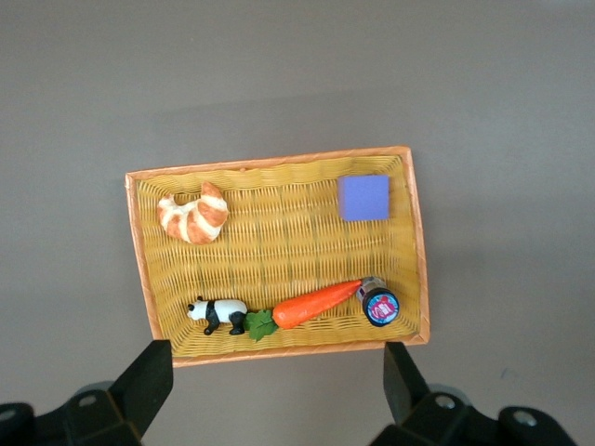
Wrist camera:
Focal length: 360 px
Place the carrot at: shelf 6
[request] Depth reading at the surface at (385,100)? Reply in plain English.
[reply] The depth of the surface at (385,100) is 54.6 cm.
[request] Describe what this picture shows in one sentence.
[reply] A yellow woven basket holds a croissant, a purple block, a panda figure, a carrot and a small container with a black rim, with black gripper fingers at the bottom of the view.
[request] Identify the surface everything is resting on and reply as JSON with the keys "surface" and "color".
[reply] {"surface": "plain flat surface", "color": "gray"}
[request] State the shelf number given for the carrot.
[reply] Shelf 6
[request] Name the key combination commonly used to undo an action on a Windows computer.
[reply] Ctrl+Z
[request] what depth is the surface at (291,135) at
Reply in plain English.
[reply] The distance from the camera to the surface at (291,135) is 54.9 cm.
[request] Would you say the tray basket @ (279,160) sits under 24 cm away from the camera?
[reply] no
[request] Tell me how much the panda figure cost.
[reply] Can't tell its price from a photo.
